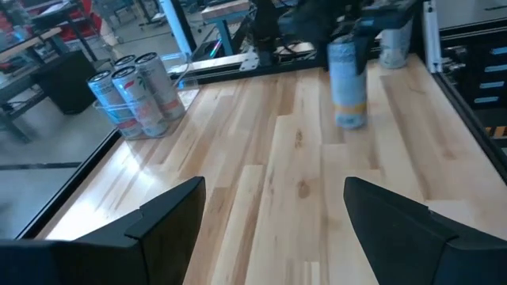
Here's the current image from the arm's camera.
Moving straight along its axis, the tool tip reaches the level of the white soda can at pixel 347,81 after 12 inches.
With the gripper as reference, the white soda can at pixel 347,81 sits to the right.
